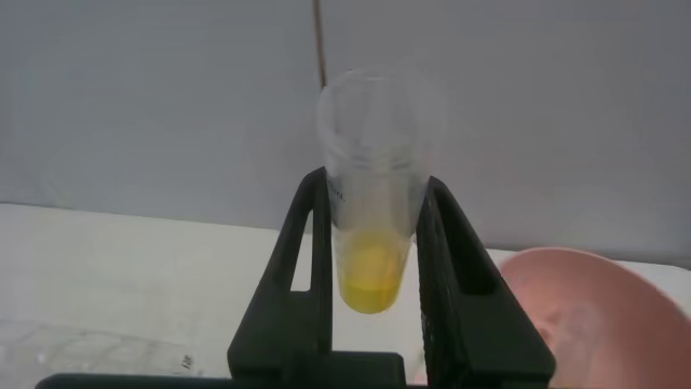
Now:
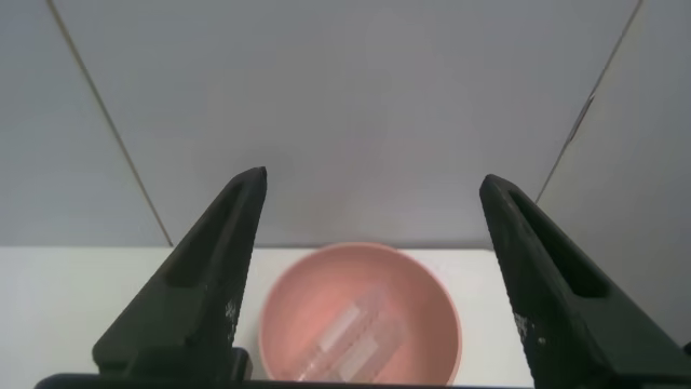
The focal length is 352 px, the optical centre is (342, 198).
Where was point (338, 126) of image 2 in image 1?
[560, 127]
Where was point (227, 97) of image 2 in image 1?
[456, 93]
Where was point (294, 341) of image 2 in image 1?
hidden
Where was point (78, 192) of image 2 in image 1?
[272, 177]
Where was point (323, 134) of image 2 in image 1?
[540, 134]
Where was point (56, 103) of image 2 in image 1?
[287, 92]
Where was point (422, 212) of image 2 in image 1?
[614, 220]
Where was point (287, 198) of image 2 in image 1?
[474, 195]
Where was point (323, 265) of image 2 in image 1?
[525, 267]
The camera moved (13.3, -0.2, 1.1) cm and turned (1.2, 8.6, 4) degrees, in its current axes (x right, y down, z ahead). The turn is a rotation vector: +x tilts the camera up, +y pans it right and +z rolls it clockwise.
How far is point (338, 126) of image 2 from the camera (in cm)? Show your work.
In image 1: (560, 127)
Lens distortion: small
With the camera's turn undone = (560, 127) rotated by (-1.2, -8.6, -4) degrees = (487, 128)
Parallax in x = 487 - 338 = 149 px
Pixels from centre = 487 - 342 = 145 px
Depth = (focal length * move right - pixels from centre * move ahead) / parallax = (352 * 13.3 - 145 * 1.1) / 149 = (4681.6 - 159.5) / 149 = 4522.1 / 149 = 30.3 cm
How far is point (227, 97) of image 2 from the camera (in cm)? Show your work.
In image 1: (456, 93)
Lens distortion: small
With the camera's turn undone = (456, 93) rotated by (-1.2, -8.6, -4) degrees = (393, 99)
Parallax in x = 393 - 227 = 166 px
Pixels from centre = 393 - 342 = 51 px
Depth = (focal length * move right - pixels from centre * move ahead) / parallax = (352 * 13.3 - 51 * 1.1) / 166 = (4681.6 - 56.1) / 166 = 4625.5 / 166 = 27.9 cm
